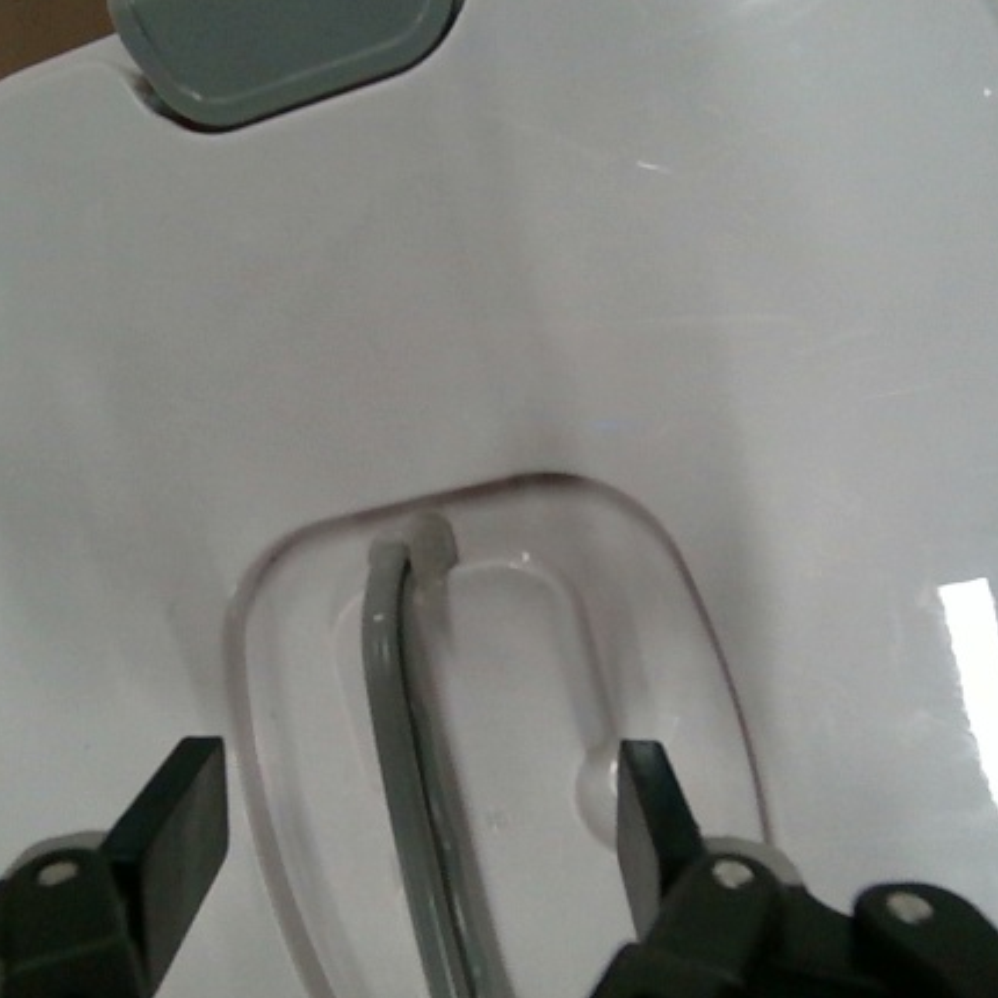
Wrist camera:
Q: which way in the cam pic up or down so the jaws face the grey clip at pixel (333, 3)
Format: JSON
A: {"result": "up"}
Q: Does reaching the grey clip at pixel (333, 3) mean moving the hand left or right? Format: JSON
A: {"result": "left"}
